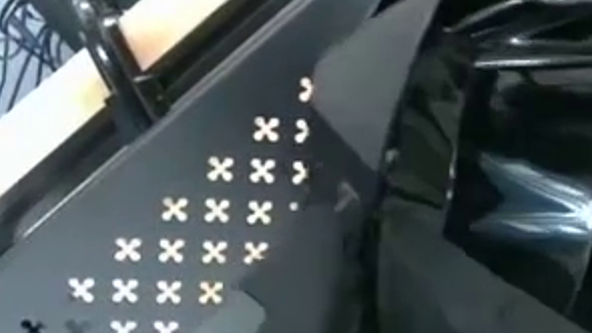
Operator: The spot at pixel (516, 15) closer than the spot at pixel (125, 23)?
Robot: Yes
Operator: For this image, determine the depth of the spot at pixel (293, 13).
Robot: 17.6 centimeters, roughly.
Operator: Estimate the camera's range to the spot at pixel (496, 61).
Robot: Somewhere near 12.9 centimeters.
Operator: Give me the depth of the spot at pixel (19, 221).
Robot: Maybe 30.7 centimeters.
Operator: For this image, determine the depth of the spot at pixel (95, 297).
Robot: Estimated at 17.8 centimeters.
Operator: Depth of the spot at pixel (410, 257) from the viewer?
Robot: It's 8.5 centimeters away.
